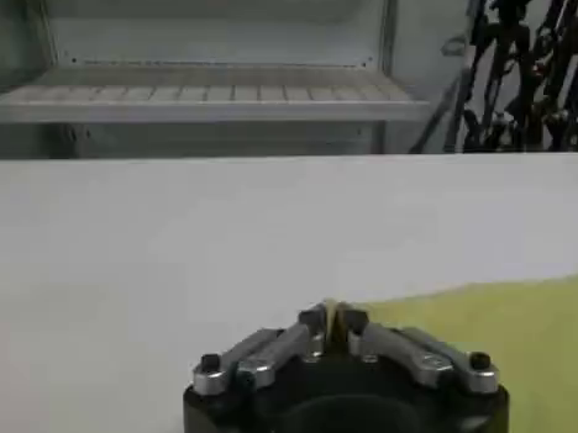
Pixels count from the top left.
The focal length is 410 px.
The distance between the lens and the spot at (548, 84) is 101.8cm.
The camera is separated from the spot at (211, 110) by 81.8cm.
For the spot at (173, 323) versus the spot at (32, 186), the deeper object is the spot at (32, 186).
